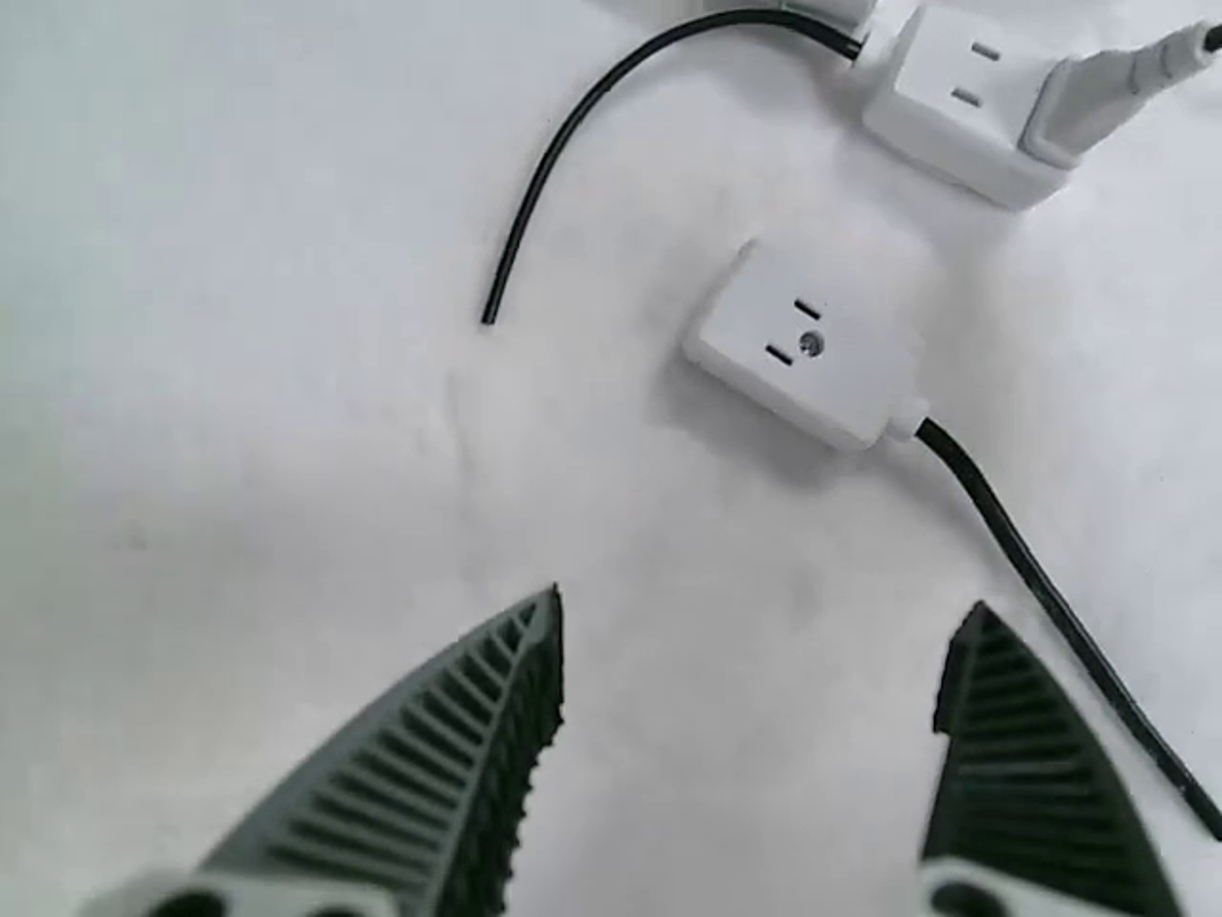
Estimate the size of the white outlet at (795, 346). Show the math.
Physical span ~ 5.4 cm
Opposite edges: (717, 295), (915, 425)
Span in the image = sqrt((915 - 717)**2 + (425 - 295)**2) = 237 px
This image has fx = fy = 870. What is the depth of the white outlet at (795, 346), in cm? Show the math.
Depth = focal length * physical span / span in the image = 870 * 5.4 / 237 = 19.8 cm
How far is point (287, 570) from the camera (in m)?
0.19
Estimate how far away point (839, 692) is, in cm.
20.0
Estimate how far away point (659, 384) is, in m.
0.19
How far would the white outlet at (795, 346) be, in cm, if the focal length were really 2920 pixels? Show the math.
Depth = focal length * physical span / span in the image = 2920 * 5.4 / 237 = 66.5 cm
